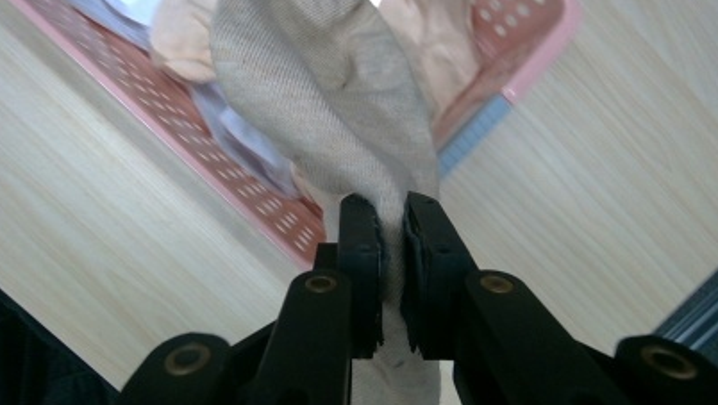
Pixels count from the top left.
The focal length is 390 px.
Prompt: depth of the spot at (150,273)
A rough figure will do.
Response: Roughly 29 cm

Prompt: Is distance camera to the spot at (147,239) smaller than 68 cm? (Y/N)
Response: Y

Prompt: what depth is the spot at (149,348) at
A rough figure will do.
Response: Roughly 30 cm

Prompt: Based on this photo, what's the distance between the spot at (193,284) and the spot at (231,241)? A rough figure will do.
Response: Roughly 4 cm

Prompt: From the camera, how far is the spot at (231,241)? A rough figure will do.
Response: Roughly 29 cm

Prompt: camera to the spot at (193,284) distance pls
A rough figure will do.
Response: Roughly 29 cm

